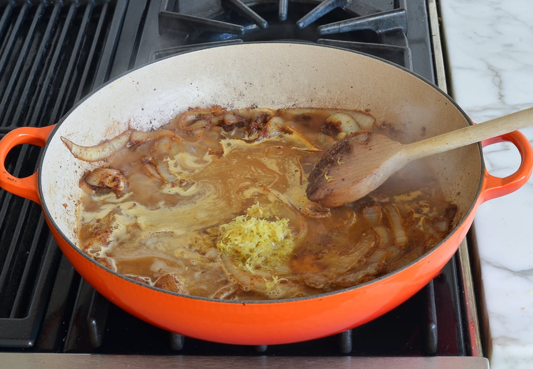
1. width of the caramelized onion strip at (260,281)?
1.3 cm
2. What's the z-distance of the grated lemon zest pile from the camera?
54.2 cm
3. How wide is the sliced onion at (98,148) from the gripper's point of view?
1.3 cm
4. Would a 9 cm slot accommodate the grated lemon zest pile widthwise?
Yes
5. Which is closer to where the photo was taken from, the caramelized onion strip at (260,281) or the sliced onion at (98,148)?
The caramelized onion strip
